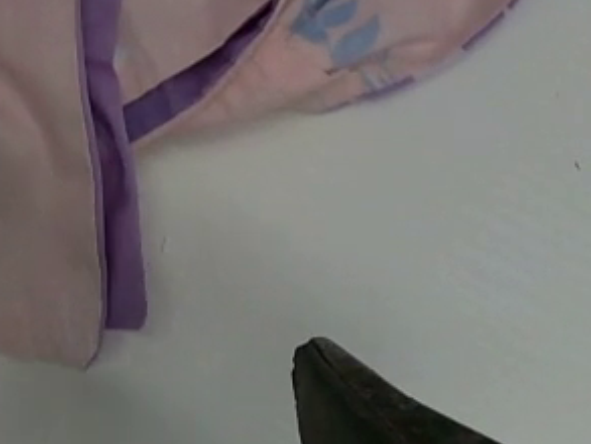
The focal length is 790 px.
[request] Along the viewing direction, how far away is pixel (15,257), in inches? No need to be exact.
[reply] roughly 8 in
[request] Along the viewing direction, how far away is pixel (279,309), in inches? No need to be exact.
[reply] roughly 9 in
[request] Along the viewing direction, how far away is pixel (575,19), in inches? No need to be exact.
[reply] roughly 10 in
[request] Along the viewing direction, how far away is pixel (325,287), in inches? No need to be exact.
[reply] roughly 9 in
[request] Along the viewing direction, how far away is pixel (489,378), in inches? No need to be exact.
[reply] roughly 9 in
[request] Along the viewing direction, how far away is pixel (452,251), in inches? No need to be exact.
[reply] roughly 9 in
